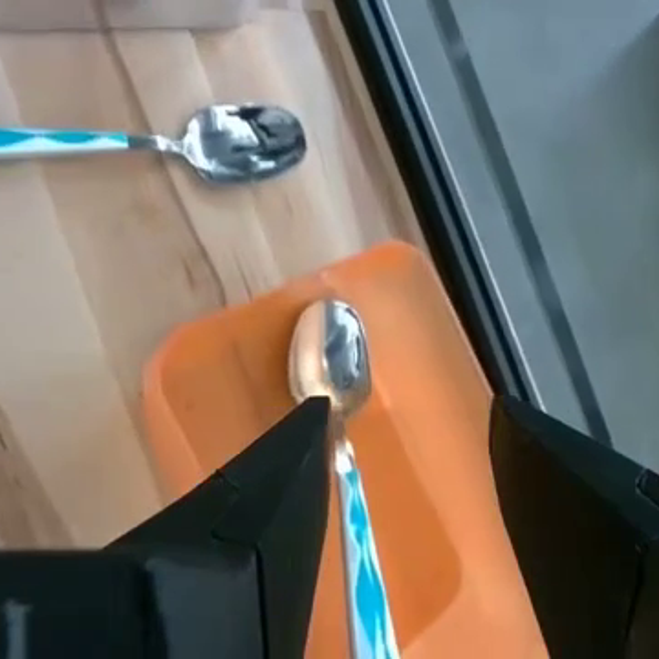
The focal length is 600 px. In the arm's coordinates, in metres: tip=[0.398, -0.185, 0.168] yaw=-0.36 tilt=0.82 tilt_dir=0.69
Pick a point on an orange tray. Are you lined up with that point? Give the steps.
Orange tray: at (226, 420)
Where the gripper would land if lowered straight down: (200, 481)
Gap right in the picture ≈ 0.008 m
Gap up in the picture ≈ 0.027 m
Picture right, in the arm's axes = (cos(yaw), sin(yaw)) = (cos(-0.36), sin(-0.36)) = (0.936, -0.352)
Picture up, in the arm's axes = (-sin(yaw), cos(yaw)) = (0.352, 0.936)
Move = gap right × picture right + gap up × picture up = 0.008 × (0.936, -0.352) + 0.027 × (0.352, 0.936) = (0.017, 0.022) m
Goal = tip + move = (0.398, -0.185) + (0.017, 0.022) = (0.415, -0.163) m
Length of the move = √(0.017² + 0.022²) = 0.028 m
Lined up (within 0.02 m)? 0.028 ≥ 0.02, so no
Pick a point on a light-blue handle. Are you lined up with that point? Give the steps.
Light-blue handle: at (332, 348)
Where the gripper would land if lowered straight down: (200, 481)
Gap right in the picture ≈ 0.048 m
Gap up in the picture ≈ 0.060 m
Picture right, in the arm's axes = (cos(yaw), sin(yaw)) = (cos(-0.36), sin(-0.36)) = (0.936, -0.352)
Picture up, in the arm's axes = (-sin(yaw), cos(yaw)) = (0.352, 0.936)
Move = gap right × picture right + gap up × picture up = 0.048 × (0.936, -0.352) + 0.060 × (0.352, 0.936) = (0.066, 0.039) m
Goal = tip + move = (0.398, -0.185) + (0.066, 0.039) = (0.464, -0.146) m
Length of the move = √(0.066² + 0.039²) = 0.077 m
Lined up (within 0.02 m)? 0.077 ≥ 0.02, so no
